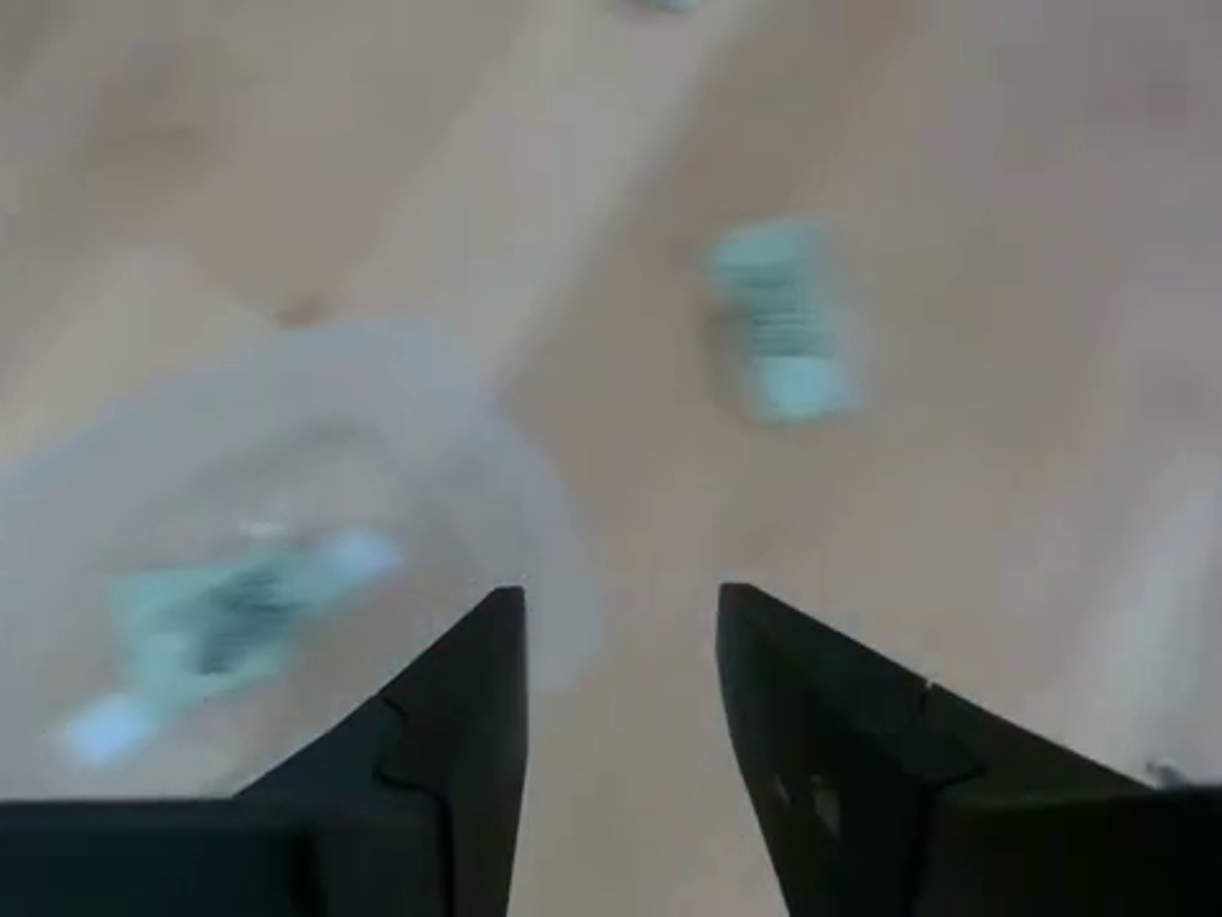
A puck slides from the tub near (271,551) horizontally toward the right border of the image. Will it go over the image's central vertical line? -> yes
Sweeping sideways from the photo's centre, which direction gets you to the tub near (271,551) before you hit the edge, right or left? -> left
